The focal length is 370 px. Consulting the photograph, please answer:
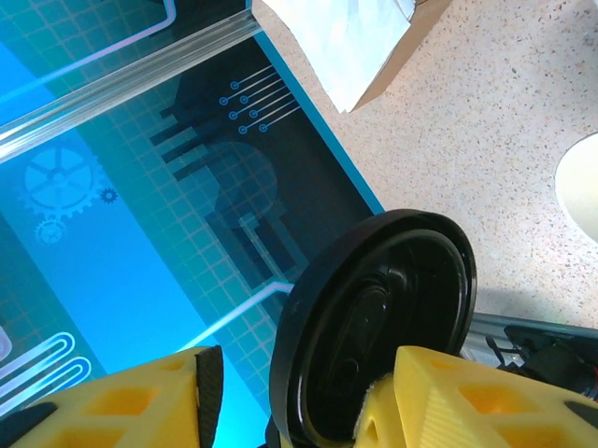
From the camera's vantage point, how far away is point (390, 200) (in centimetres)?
67.1

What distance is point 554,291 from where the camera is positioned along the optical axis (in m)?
0.440

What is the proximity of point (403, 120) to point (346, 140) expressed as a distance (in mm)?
188

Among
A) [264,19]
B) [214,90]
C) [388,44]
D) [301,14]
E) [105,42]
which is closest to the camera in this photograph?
[388,44]

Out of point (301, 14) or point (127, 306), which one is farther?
point (127, 306)

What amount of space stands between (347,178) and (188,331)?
45.0cm

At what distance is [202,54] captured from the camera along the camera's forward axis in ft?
2.487

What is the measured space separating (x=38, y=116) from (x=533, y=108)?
0.787 m

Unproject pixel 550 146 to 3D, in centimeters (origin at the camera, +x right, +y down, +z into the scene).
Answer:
(23.5, -7.7, 34.0)

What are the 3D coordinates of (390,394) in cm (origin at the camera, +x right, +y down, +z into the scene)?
(3.2, 5.9, 12.9)

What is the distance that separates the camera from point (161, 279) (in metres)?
0.705

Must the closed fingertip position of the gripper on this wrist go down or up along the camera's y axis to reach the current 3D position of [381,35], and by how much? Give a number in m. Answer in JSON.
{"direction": "up", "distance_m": 0.224}

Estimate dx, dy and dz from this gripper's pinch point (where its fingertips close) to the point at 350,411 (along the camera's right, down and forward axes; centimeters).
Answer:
(1.9, 4.0, 5.4)

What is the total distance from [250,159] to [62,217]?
378 mm

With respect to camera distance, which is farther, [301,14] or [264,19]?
[264,19]

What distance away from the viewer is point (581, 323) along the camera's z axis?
0.432 m

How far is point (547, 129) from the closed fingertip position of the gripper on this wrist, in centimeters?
35.3

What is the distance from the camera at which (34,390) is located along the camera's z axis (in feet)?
2.110

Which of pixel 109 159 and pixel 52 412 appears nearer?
pixel 52 412

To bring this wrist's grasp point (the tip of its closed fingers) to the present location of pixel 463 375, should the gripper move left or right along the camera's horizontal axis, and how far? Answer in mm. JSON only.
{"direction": "right", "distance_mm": 31}

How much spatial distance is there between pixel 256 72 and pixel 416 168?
441 millimetres

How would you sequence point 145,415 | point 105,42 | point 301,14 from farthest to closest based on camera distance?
point 105,42
point 301,14
point 145,415

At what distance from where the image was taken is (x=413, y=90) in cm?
45.7

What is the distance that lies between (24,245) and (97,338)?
0.218m

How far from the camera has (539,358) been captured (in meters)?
0.457

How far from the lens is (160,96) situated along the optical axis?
74.7 cm

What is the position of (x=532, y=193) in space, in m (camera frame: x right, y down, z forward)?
(0.249, -0.037, 0.390)
